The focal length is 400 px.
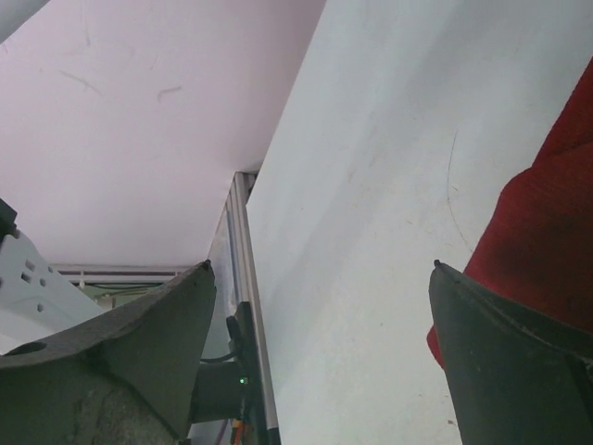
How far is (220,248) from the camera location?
708 mm

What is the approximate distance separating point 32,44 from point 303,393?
0.445 m

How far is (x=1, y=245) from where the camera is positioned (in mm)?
269

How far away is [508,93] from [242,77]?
38.7cm

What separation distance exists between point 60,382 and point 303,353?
30.8 cm

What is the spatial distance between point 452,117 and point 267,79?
1.157 feet

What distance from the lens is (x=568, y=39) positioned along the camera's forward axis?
0.475ft

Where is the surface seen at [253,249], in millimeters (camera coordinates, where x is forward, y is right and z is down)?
(521, -54, 35)

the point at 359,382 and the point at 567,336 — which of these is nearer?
the point at 567,336

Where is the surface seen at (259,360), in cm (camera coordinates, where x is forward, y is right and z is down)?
(45.2, -4.0, 15.5)

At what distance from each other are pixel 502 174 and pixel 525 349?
115 millimetres

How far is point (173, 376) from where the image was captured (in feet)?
0.355

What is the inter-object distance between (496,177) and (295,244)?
0.240 meters

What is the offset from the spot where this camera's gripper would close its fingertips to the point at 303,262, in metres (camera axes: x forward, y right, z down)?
(0.219, -0.003, 0.020)

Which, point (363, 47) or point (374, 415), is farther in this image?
point (363, 47)

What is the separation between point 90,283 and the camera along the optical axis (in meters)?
0.757

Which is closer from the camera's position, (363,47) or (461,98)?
(461,98)

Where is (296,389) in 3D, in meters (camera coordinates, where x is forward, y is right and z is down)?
(0.363, 0.001, 0.152)

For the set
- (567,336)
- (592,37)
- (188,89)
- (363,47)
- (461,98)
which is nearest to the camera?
(567,336)

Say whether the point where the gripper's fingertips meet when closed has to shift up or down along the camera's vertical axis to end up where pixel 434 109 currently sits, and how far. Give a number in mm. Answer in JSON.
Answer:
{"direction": "up", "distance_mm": 79}

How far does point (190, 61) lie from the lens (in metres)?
0.474

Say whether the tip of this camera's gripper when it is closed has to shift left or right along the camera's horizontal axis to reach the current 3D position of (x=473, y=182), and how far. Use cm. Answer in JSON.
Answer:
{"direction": "right", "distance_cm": 7.5}

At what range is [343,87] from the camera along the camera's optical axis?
0.318m

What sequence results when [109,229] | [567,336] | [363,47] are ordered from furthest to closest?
[109,229] → [363,47] → [567,336]

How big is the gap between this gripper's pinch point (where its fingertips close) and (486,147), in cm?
9.8

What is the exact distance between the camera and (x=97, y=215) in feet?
2.170

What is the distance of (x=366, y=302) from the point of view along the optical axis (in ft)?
0.870
